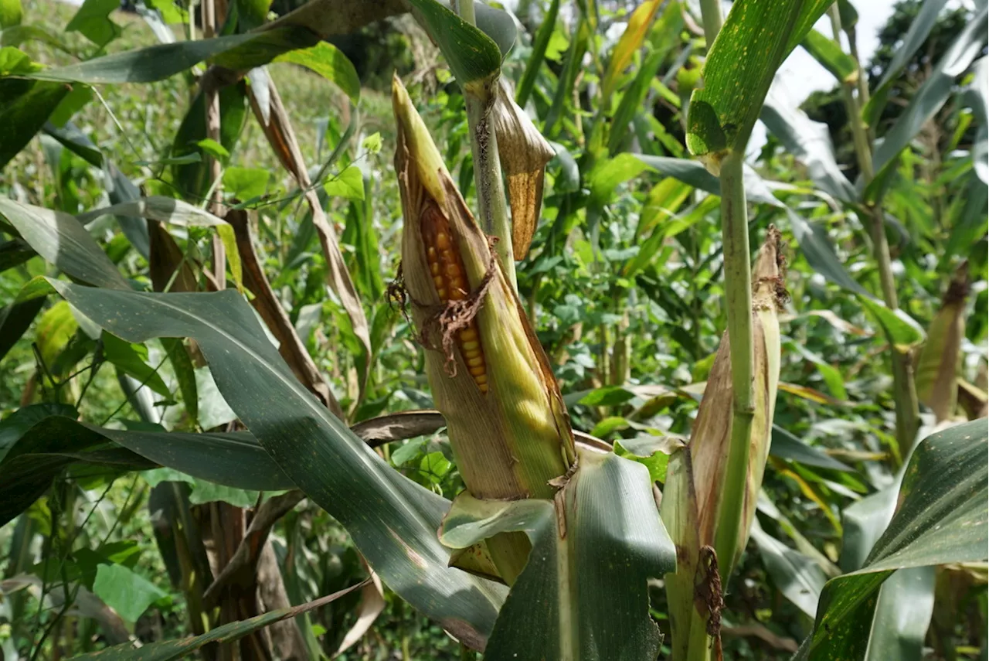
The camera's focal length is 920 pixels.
Question: what depth is the plant stem at x=738, y=356 at
Answer: 50.0 cm.

Question: depth from camera for the corn cob at x=475, y=343
Answer: 45.9 cm.

Question: What's the distance from my viewpoint to the broad green leaf at x=310, y=448?
Answer: 46.7 cm.

Question: Say the depth of point x=498, y=338.
Answer: 45.4 cm.

Question: From the broad green leaf at x=310, y=448, how far is the plant stem at x=738, y=356?
Answer: 23.4 cm.

Question: i need the depth for point x=413, y=198
Answer: 44.3 cm.

